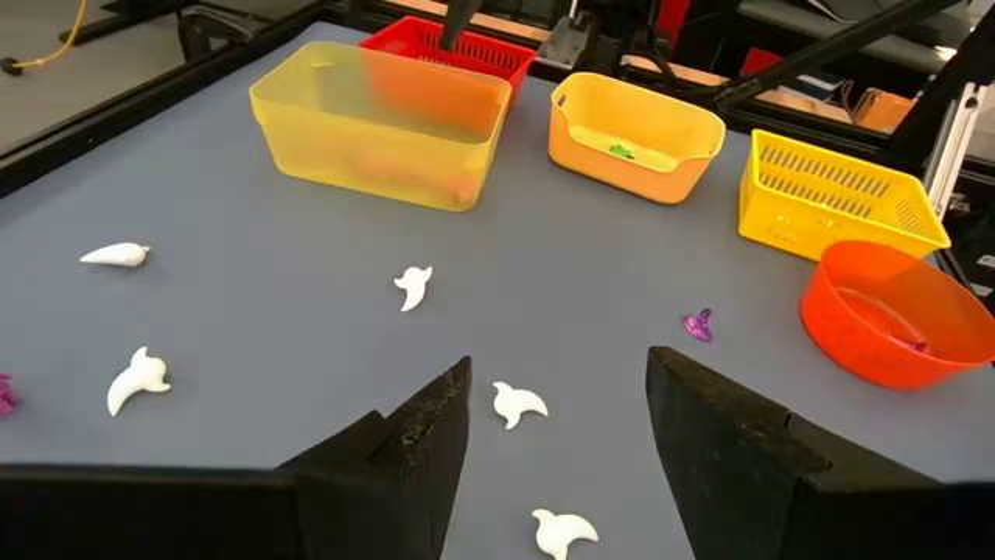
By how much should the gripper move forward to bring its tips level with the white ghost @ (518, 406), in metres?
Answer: 0.145 m in the pointing direction.
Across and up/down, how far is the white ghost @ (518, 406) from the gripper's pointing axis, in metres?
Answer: Shift 0.001 m left and 0.104 m down.
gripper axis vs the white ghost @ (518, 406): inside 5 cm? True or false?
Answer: false
